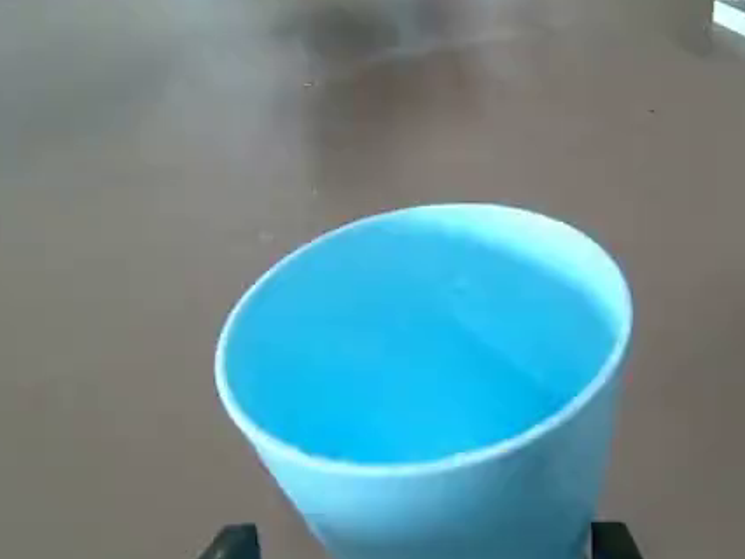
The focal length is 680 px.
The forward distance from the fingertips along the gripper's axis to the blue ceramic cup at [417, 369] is 2.0 cm.
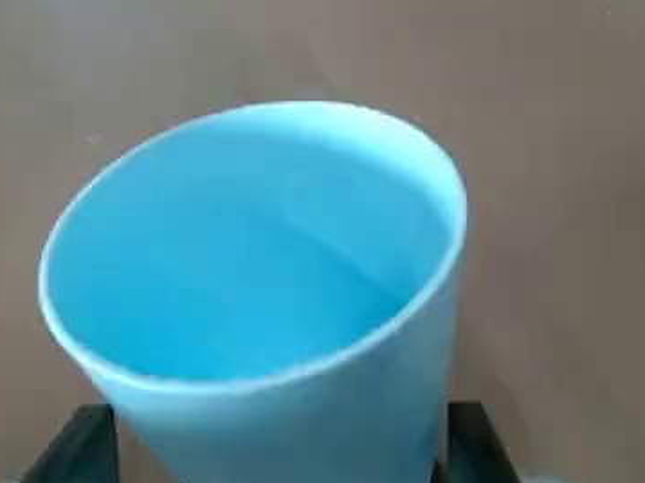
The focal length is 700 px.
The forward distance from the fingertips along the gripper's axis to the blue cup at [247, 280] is 1.6 cm.
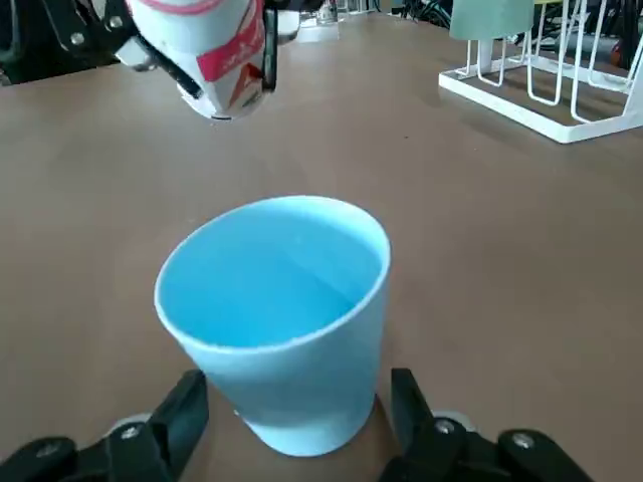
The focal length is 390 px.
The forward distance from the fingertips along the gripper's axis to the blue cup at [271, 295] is 1.8 cm.
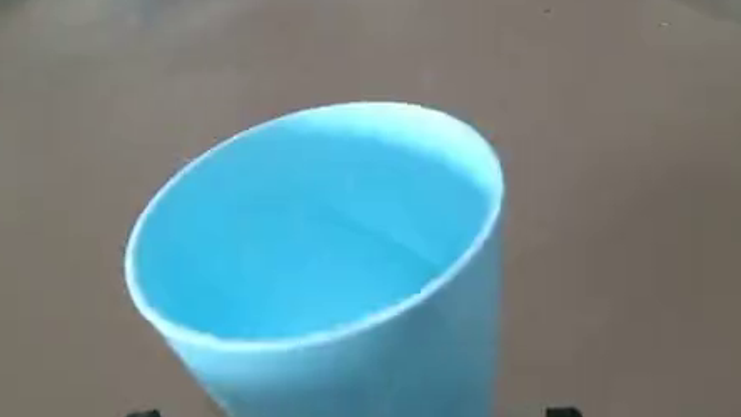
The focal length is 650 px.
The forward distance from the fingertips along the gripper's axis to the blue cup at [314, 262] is 1.5 cm.
